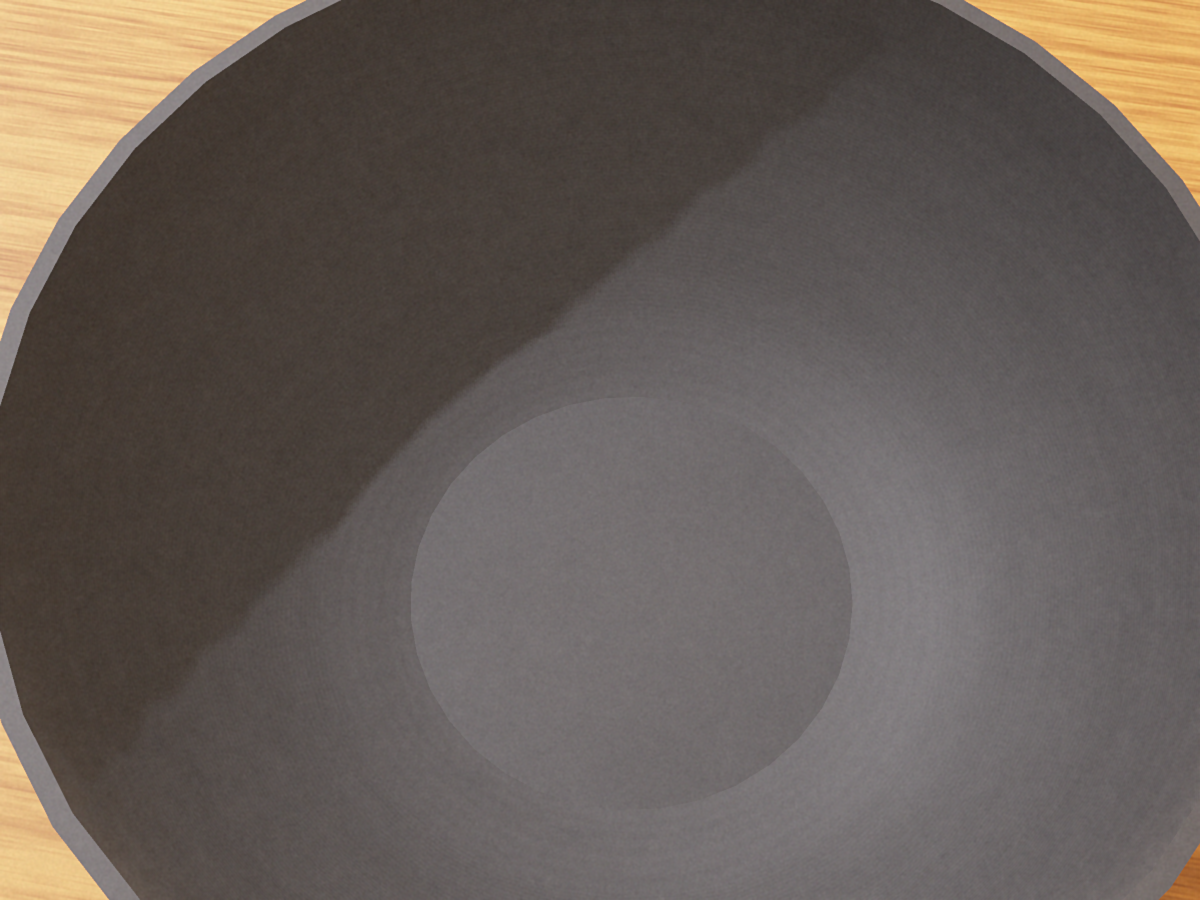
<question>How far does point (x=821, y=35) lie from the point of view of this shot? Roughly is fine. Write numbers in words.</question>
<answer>thirty-two centimetres</answer>
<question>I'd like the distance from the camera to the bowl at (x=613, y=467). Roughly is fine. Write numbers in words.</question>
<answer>thirty-three centimetres</answer>
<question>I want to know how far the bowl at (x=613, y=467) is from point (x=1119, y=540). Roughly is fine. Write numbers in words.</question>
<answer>nine centimetres</answer>
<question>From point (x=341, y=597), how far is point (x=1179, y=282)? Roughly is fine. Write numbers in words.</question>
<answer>fifteen centimetres</answer>
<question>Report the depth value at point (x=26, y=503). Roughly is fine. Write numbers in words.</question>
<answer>twenty-eight centimetres</answer>
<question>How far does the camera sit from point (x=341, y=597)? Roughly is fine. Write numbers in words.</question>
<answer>thirty-two centimetres</answer>
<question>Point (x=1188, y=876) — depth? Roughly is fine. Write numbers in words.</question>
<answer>thirty centimetres</answer>
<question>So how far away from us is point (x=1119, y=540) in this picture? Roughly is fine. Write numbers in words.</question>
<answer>thirty centimetres</answer>
